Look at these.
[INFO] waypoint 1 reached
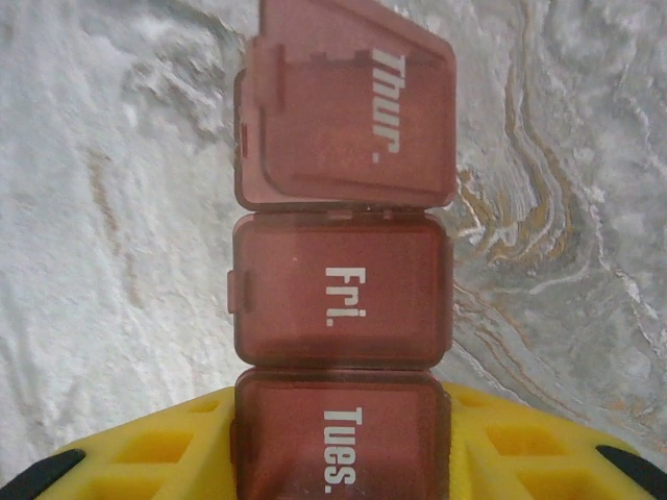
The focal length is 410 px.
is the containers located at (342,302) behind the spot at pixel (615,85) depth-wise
No
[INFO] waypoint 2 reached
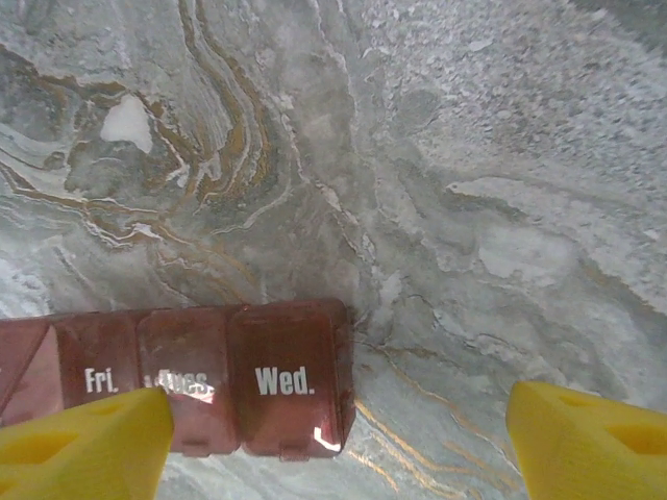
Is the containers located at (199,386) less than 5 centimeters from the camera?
No
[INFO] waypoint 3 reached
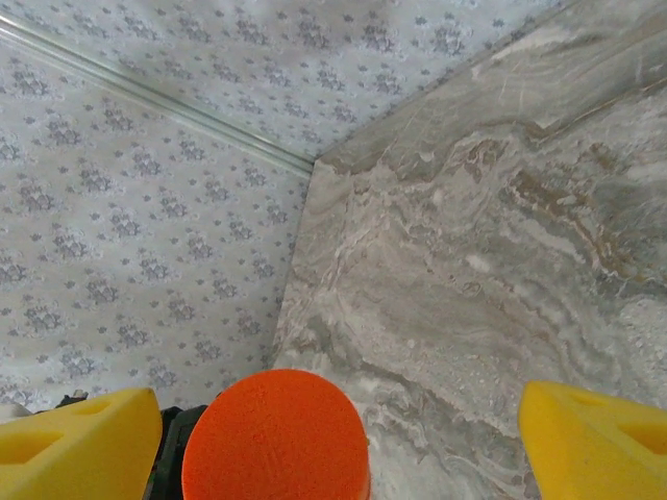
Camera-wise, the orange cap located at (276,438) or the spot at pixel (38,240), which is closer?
orange cap located at (276,438)
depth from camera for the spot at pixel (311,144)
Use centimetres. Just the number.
81.5
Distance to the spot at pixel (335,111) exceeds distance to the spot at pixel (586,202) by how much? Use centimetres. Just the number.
36.9
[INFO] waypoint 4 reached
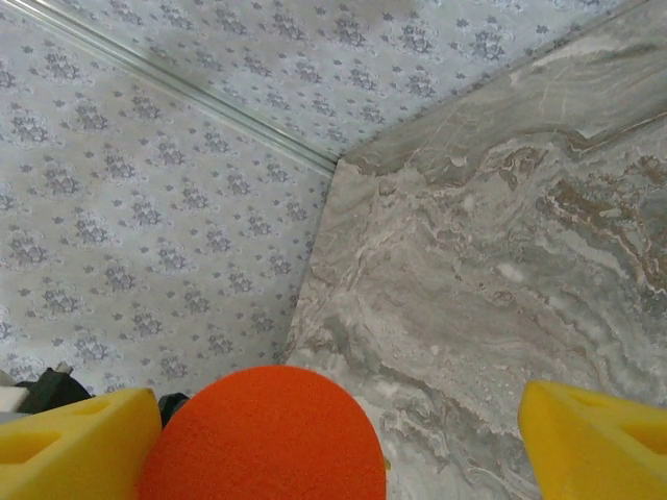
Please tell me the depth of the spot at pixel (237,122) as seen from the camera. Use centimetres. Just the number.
77.9
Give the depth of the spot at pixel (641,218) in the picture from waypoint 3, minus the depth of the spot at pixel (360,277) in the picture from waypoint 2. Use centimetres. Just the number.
16.5
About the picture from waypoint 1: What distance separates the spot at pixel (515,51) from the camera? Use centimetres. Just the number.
16.3
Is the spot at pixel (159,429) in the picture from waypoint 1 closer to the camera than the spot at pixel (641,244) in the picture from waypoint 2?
Yes
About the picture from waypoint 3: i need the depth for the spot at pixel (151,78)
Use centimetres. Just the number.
70.7
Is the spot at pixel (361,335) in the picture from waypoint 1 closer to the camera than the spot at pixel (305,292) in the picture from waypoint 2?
Yes
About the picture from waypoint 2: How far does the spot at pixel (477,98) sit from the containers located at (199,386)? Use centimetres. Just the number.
10.9
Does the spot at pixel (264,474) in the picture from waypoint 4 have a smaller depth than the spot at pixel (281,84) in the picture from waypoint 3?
Yes
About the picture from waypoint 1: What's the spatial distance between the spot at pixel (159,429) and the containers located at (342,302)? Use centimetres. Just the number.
3.9
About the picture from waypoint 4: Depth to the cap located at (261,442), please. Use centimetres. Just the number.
8.8
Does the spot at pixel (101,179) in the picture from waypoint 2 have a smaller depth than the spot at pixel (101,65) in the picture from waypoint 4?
Yes
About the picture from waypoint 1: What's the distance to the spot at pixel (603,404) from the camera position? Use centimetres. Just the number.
12.7
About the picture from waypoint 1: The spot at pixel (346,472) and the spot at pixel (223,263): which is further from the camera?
spot at pixel (223,263)
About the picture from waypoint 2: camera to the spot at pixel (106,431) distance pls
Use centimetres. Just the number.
7.0
